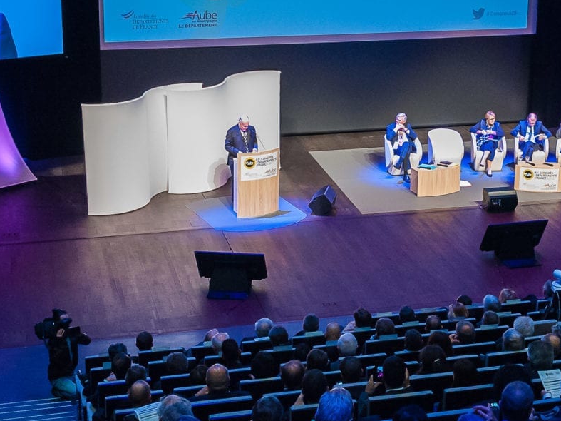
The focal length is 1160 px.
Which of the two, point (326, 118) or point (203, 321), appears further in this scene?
point (326, 118)

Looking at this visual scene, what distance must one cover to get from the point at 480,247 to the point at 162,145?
406 centimetres

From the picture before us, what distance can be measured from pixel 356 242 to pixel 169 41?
433 centimetres

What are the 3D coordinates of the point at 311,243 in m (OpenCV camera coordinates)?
(0.34, 0.35, 12.35)

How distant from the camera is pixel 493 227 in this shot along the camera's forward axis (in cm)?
1139

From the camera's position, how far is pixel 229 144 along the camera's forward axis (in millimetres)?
13390

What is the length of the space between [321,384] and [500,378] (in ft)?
3.29

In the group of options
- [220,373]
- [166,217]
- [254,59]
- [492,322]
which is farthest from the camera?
[254,59]

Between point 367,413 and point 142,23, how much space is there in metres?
9.93

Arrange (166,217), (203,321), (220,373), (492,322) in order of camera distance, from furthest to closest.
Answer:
(166,217) > (203,321) > (492,322) > (220,373)

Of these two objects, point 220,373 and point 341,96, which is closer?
point 220,373

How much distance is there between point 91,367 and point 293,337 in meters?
1.42

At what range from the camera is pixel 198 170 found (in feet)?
46.1

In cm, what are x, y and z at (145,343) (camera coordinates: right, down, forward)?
(-94, 93, 829)

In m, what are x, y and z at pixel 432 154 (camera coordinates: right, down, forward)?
(1.89, -0.69, 14.37)

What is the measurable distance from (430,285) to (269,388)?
4.90m

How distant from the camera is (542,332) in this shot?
773 cm

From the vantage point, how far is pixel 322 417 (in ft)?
16.2

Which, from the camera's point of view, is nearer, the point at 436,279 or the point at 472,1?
the point at 436,279

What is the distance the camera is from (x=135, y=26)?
14.9 m

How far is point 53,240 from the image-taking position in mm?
12510

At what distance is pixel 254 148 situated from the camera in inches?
527

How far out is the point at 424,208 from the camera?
13392 mm
